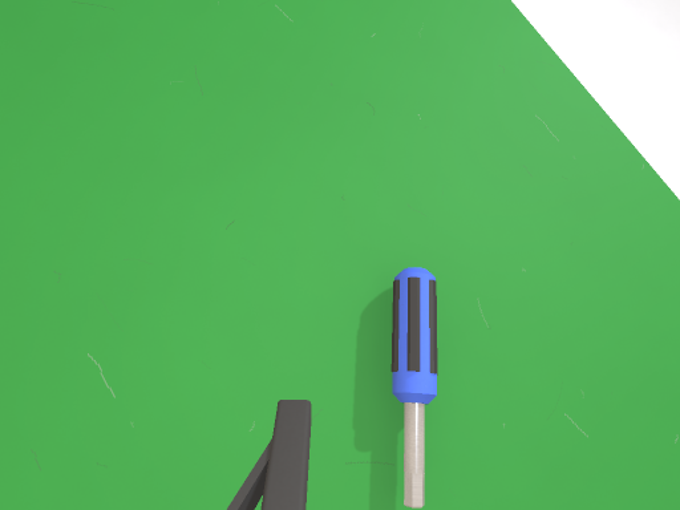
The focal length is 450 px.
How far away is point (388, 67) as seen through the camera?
0.214 m

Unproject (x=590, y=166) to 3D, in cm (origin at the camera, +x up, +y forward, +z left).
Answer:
(4.3, 21.6, -12.1)

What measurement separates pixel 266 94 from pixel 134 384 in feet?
0.420

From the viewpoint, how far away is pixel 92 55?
187 mm

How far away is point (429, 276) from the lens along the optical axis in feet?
0.540

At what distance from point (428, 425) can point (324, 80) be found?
153 mm

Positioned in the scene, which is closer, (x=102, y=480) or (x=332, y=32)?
(x=102, y=480)

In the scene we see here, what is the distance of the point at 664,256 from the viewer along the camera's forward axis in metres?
0.207

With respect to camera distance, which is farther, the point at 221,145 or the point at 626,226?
the point at 626,226

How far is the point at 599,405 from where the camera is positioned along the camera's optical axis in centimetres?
17.7

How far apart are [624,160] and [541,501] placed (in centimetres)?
16.4

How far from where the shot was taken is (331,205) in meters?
0.184

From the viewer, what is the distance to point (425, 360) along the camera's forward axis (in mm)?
153

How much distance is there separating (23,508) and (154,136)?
0.437 feet

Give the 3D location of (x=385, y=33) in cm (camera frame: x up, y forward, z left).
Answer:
(10.9, 22.0, -2.3)

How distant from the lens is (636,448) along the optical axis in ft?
0.571

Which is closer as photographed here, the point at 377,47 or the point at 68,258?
the point at 68,258
